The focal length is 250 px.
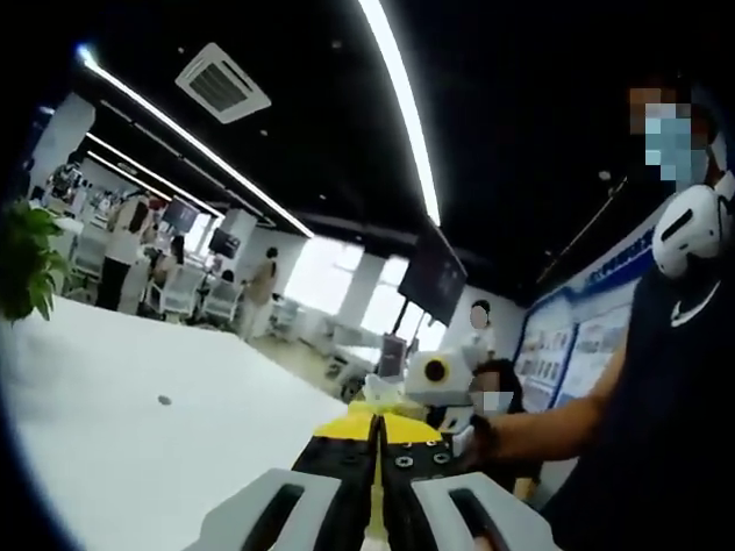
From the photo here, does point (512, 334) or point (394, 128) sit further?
point (512, 334)

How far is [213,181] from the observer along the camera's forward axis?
15.179 ft

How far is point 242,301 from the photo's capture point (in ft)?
11.537

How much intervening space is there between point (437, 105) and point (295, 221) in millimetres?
4187

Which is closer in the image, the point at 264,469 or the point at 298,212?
the point at 264,469

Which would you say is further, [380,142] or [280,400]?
[380,142]

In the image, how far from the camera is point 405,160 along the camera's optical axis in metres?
2.714

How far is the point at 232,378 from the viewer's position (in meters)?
0.709

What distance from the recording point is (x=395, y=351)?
1160mm

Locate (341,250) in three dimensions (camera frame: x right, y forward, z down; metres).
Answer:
(-0.616, 5.788, -0.589)

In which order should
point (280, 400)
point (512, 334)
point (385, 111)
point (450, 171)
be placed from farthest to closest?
point (512, 334)
point (450, 171)
point (385, 111)
point (280, 400)

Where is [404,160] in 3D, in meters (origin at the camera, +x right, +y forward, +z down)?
(0.421, 2.719, -1.385)

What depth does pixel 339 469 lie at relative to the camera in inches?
2.38

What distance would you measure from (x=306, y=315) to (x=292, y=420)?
447.5 cm

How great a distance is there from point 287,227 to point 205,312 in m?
3.876

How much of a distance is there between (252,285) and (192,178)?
12.497 feet

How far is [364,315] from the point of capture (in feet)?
16.579

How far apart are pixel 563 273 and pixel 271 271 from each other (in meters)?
4.464

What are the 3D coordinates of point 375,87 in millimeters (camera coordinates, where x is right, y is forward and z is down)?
(41, 1743, -1701)

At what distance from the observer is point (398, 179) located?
313.8 cm

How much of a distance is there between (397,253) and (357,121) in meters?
3.395

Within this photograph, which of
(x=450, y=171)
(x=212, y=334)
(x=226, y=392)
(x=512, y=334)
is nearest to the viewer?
(x=226, y=392)

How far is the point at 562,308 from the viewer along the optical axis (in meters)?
2.430
